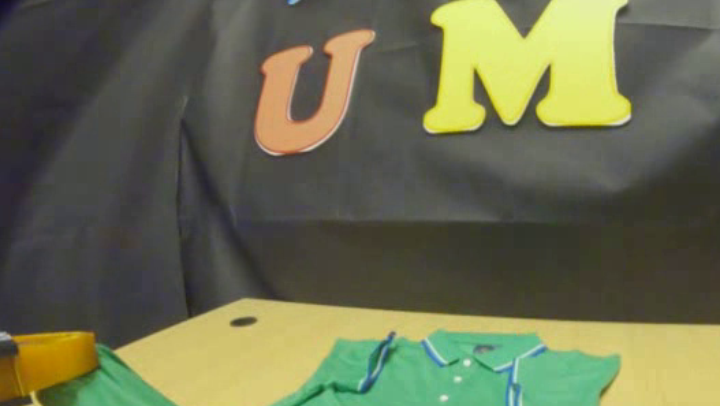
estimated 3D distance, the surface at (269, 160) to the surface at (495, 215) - 524 mm.
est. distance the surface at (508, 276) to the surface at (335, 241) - 342 mm.
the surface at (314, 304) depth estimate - 900 mm.
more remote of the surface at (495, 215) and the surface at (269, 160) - The surface at (269, 160).
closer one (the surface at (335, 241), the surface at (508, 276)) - The surface at (508, 276).
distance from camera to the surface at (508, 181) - 662 mm.
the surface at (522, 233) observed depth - 651 mm.
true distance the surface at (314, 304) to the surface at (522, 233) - 470 mm.
